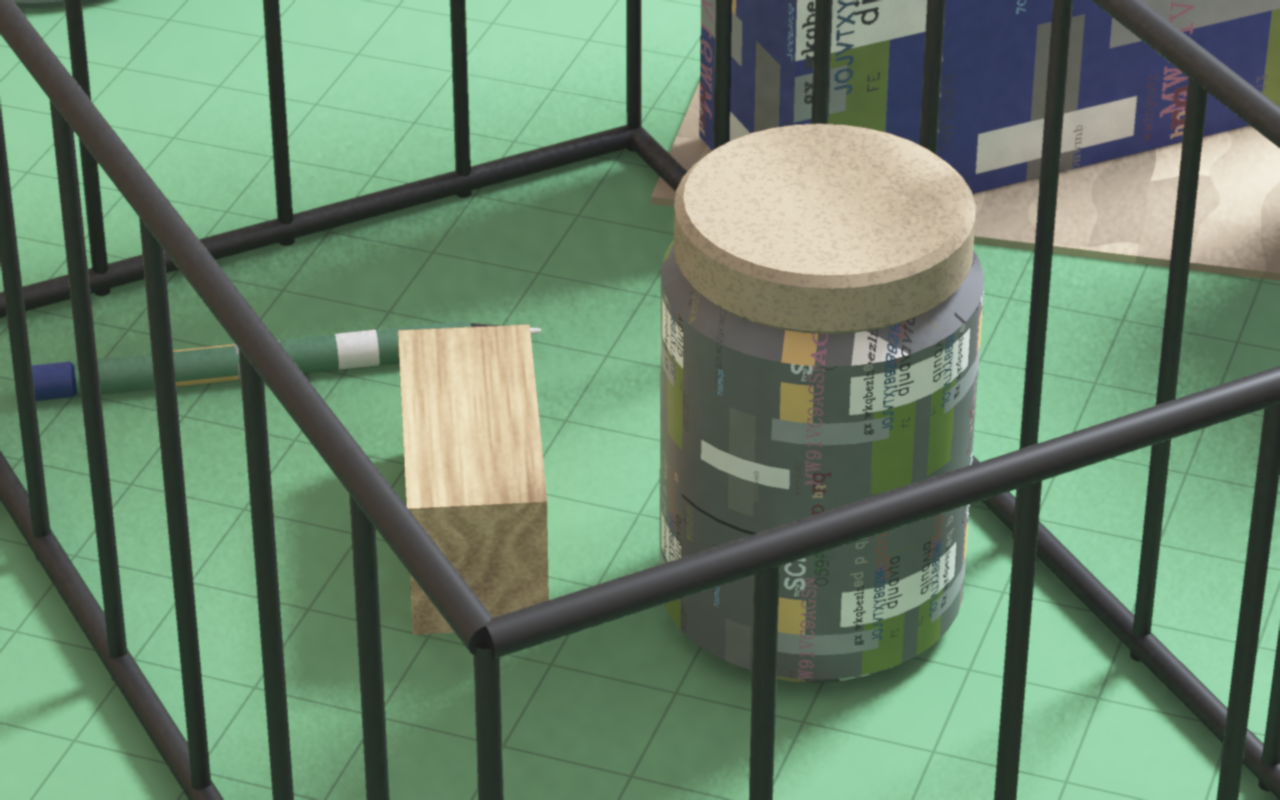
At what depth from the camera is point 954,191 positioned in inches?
31.26

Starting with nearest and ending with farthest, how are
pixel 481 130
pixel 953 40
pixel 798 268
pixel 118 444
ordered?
pixel 798 268 < pixel 118 444 < pixel 953 40 < pixel 481 130

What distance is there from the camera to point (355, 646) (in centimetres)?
84.3

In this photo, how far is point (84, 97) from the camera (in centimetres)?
73.4

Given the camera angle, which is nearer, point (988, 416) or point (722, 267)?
point (722, 267)

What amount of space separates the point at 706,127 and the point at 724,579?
41.8 centimetres

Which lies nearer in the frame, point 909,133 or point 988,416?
point 988,416

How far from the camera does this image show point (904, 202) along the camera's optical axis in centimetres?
79.0

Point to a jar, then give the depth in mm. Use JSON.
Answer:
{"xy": [819, 386], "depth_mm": 778}

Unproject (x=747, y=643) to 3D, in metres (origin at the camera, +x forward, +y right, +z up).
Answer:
(0.823, 0.024, -0.055)

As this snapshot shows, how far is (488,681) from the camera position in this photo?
0.60m

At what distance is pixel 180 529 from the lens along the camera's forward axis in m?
0.75

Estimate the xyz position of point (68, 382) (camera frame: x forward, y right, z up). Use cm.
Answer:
(91.8, -14.4, 0.4)

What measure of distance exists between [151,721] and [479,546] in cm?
8.4

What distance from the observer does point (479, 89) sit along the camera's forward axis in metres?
1.05

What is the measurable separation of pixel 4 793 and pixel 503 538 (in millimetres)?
126

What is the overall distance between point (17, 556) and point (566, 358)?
15.4 cm

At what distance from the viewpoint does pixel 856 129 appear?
0.81 metres
